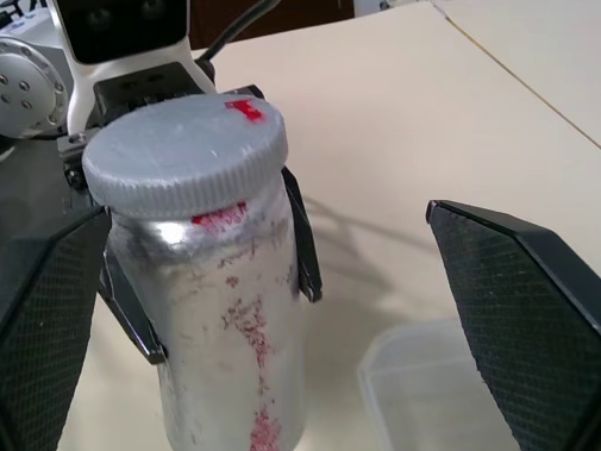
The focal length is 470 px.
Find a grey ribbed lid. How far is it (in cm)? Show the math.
Location: (186, 157)
Edge pixels: (87, 179), (285, 135)
Apparent size = √((285 - 87)² + (179 - 135)²) = 203 px
Real size ≈ 4.4 cm
Distance = focal length × real size / apparent size = 470 × 4.4 / 203 = 10.2 cm
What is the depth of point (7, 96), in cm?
25.5
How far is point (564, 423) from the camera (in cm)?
6.3
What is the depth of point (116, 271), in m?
0.121
